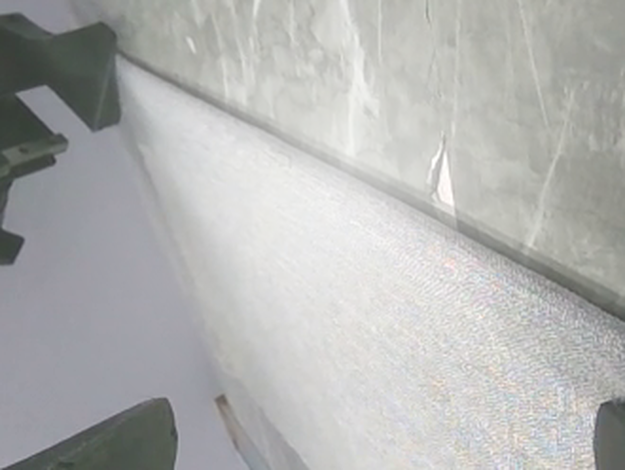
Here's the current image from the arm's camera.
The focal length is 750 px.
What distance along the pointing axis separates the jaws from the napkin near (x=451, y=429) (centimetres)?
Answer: 4 cm
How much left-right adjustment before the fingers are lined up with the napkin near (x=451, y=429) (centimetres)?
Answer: Right by 2 cm
